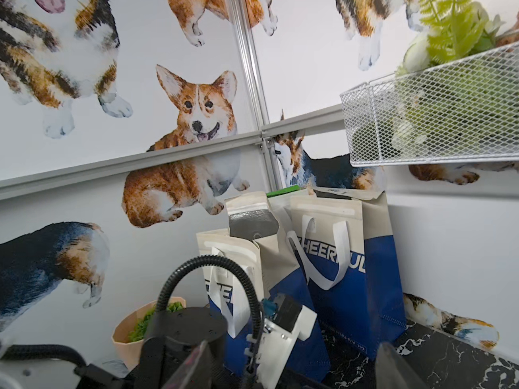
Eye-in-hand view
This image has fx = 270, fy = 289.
Operator: How far must the jaws travel forward to reach the level of the bag at <341, 235>?
Robot: 32.2 cm
Operator: How far must the jaws travel forward to reach the level of the white handle at <325, 283>?
Robot: 33.0 cm
Operator: Estimate the left/right move needed to align the gripper with the white handle at <325, 283>.
Robot: right by 5.5 cm
Operator: How far is the bag at <341, 235> laterally from where the fingertips are?
Robot: right by 7.6 cm
